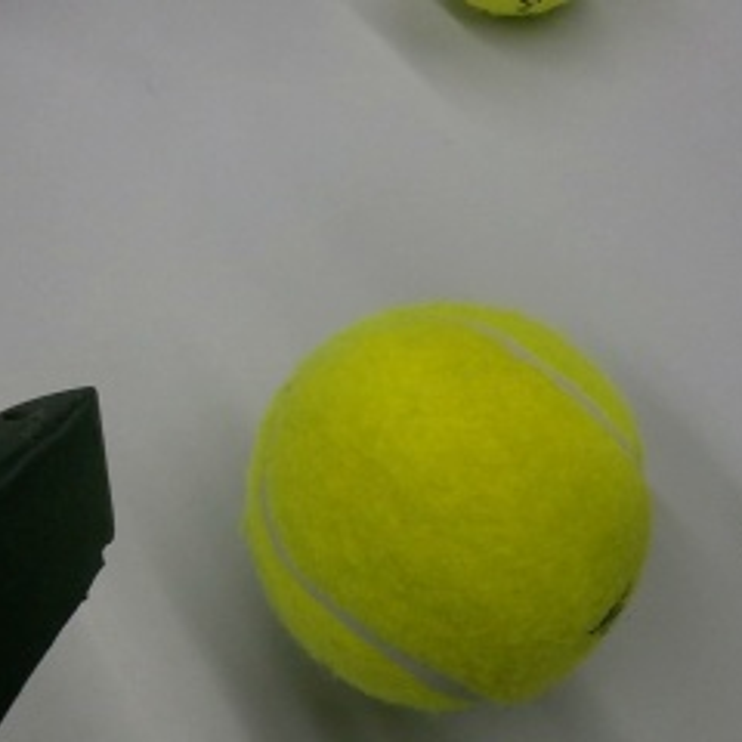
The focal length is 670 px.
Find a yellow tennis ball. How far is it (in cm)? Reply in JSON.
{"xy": [446, 499], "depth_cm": 8.5}
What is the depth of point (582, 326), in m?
0.171
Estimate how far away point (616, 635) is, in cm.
13.9
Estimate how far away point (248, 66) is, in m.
0.208
